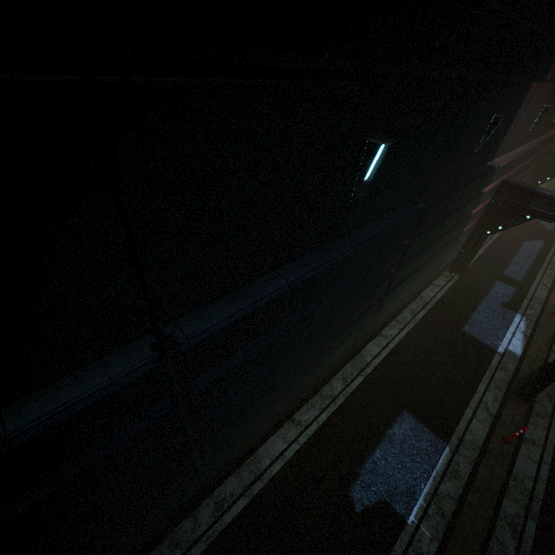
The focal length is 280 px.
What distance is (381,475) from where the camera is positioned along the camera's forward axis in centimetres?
730

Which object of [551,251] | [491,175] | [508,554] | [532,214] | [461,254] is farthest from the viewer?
[551,251]

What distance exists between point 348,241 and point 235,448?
551cm

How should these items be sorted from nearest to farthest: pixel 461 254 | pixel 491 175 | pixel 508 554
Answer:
pixel 508 554 → pixel 491 175 → pixel 461 254

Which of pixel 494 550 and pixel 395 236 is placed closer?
pixel 395 236

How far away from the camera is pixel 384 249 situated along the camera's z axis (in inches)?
226

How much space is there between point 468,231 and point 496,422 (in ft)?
26.3

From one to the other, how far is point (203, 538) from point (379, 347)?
769cm

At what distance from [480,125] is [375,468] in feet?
29.5

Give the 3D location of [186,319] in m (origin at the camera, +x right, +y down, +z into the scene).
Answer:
(-1.03, 0.47, 3.13)

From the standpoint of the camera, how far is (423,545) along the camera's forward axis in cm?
631

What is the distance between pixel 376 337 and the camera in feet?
35.6

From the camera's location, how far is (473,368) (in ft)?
33.4

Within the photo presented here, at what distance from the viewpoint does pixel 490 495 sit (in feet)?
23.5

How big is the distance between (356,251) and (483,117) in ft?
16.0

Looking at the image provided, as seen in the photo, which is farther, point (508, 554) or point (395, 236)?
point (508, 554)

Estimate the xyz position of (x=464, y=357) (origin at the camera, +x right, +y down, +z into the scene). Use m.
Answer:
(7.08, 3.04, 10.51)

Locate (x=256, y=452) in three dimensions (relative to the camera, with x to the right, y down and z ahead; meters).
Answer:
(-0.57, 4.69, 7.45)

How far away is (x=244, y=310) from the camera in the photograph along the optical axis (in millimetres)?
3387

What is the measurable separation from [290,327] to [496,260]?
1712cm

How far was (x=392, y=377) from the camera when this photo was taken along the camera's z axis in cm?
956

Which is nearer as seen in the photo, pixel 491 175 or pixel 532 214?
pixel 491 175

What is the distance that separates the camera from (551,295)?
45.9ft
